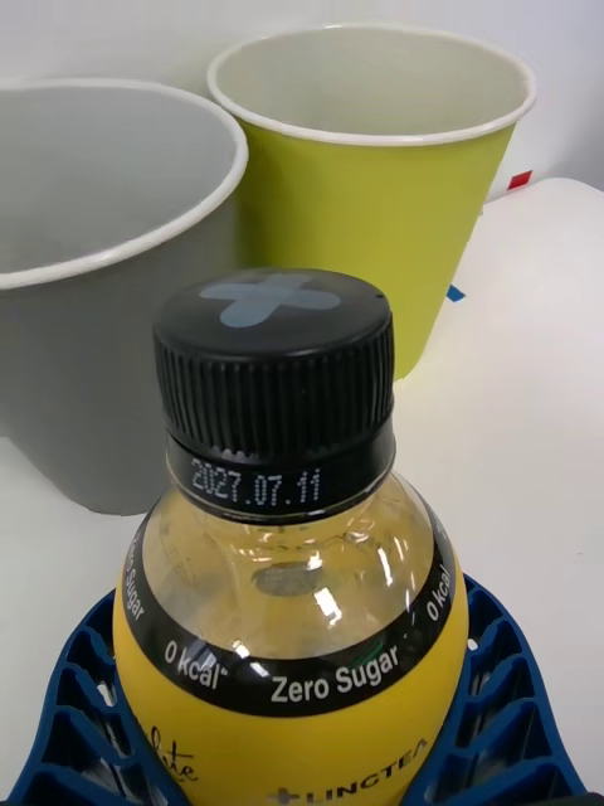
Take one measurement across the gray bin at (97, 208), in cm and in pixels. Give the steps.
Actual span: about 28.2 cm
Opposite edges: (123, 81), (123, 513)
Span in the image = 513 - 81 = 432 px
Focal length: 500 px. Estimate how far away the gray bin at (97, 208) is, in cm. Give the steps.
Depth = focal length * actual span / span in the image = 500 * 28.2 / 432 = 32.6 cm
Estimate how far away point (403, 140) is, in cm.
25.1
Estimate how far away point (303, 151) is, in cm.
26.4
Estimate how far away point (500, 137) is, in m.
0.28
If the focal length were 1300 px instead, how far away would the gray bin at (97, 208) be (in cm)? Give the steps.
Depth = focal length * actual span / span in the image = 1300 * 28.2 / 432 = 84.9 cm
